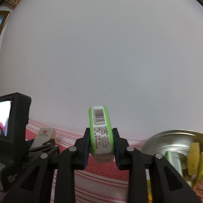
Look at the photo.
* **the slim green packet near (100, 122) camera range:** 11.2 centimeters
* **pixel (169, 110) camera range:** 27.6 centimeters
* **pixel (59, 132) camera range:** 35.9 centimeters
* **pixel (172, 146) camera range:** 21.2 centimeters
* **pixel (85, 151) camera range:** 7.5 centimeters
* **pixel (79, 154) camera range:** 7.1 centimeters
